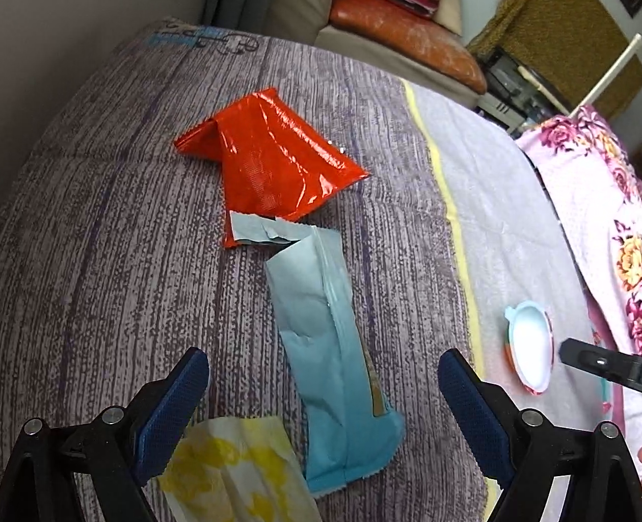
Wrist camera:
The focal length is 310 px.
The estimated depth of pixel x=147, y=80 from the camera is 8.0 in.
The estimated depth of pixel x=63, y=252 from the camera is 5.0 in.
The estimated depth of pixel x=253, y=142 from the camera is 6.1 in.
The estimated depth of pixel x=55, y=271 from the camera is 4.8 in.
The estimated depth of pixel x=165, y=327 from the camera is 5.3 in.
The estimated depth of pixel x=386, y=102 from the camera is 11.8 in.
